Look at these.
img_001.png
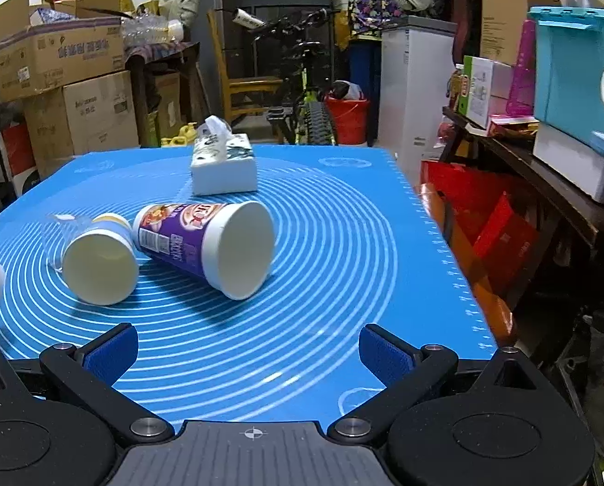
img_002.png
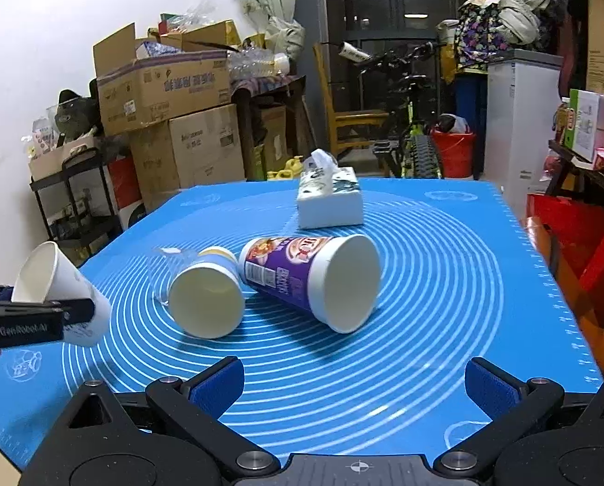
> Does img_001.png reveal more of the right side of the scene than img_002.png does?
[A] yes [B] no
[A]
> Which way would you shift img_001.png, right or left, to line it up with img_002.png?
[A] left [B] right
[B]
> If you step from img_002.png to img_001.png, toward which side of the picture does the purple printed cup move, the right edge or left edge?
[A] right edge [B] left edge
[B]
